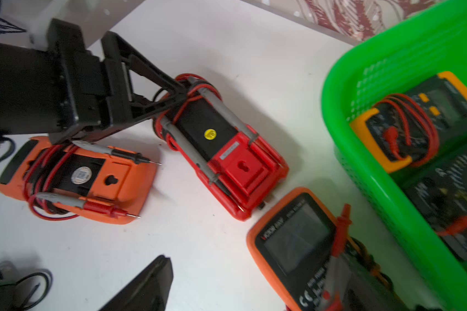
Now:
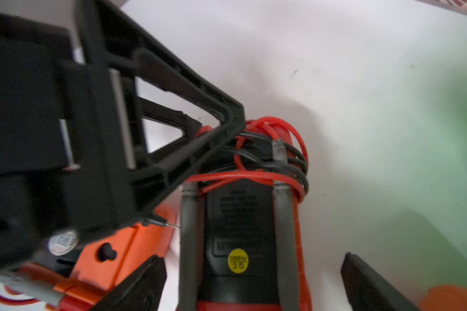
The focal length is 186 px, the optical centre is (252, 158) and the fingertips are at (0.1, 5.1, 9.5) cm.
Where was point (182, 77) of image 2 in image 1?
[150, 69]
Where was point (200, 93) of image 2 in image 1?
[159, 78]
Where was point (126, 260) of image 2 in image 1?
[124, 184]
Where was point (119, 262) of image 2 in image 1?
[119, 185]
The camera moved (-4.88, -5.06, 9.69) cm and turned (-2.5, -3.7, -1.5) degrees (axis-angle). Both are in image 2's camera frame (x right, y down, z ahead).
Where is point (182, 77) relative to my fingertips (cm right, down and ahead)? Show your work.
In image 1: (150, 69)
Lens distortion: small, but non-square pixels can throw off triangulation
Depth by eye ≈ 7.8 cm
Right of the camera ≈ -2.9 cm
Down from the camera ≈ -3.2 cm
From the fingertips = (right, down, depth) − fingertips = (-2.9, -3.2, 7.8) − (0.1, 5.1, 9.5) = (-3.0, -8.3, -1.7) cm
Between the fingers? no
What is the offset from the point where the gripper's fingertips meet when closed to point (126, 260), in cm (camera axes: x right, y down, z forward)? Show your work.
In image 1: (124, 184)
Lens distortion: small
Corrected for the turn = (124, 184) rotated by (2.5, 3.7, 1.5) degrees = (141, 172)
Shift in y = 172 − 260 = -88 px
Pixels from centre = 172 − 158 = 14 px
Depth = (focal length × move down − pixels from centre × move ahead) ÷ shift = (186 × (-5.06) − 14 × 9.69) ÷ (-88) = (-941.16 − 135.66) ÷ (-88) = -1076.82 ÷ (-88) = 12.2 cm
Right of the camera ≈ -8.2 cm
Down from the camera ≈ 6.3 cm
From the fingertips = (right, down, depth) − fingertips = (-8.2, 6.3, 12.2) − (0.1, 5.1, 9.5) = (-8.3, 1.2, 2.7) cm
Between the fingers? no
